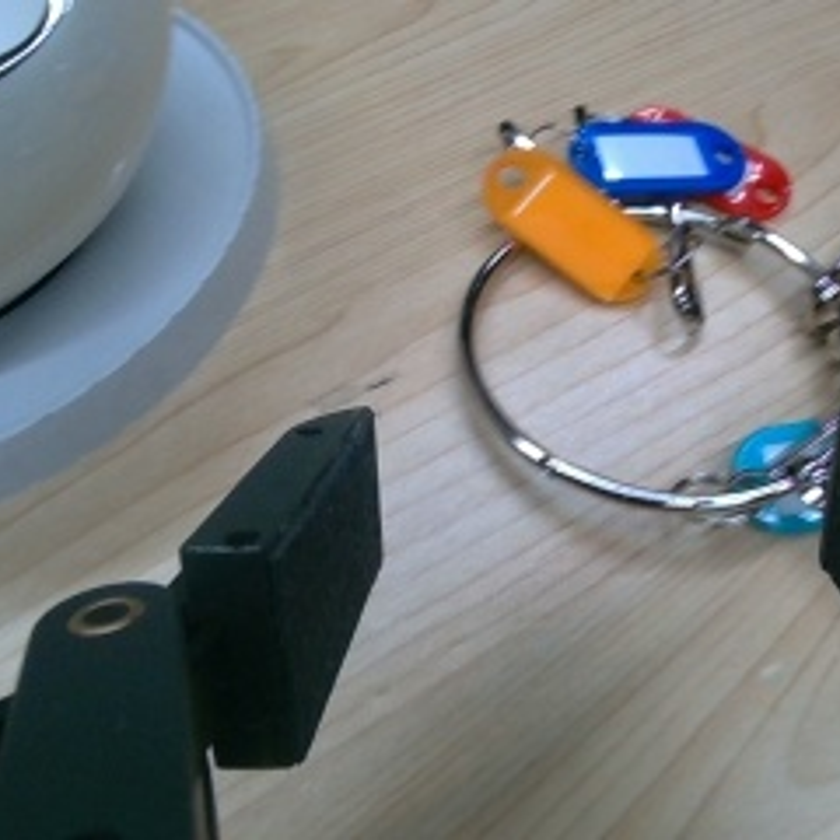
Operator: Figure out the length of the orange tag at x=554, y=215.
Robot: About 0.047 metres.
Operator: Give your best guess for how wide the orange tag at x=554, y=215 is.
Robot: About 0.021 metres.
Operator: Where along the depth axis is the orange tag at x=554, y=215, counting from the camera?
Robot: About 0.178 metres.
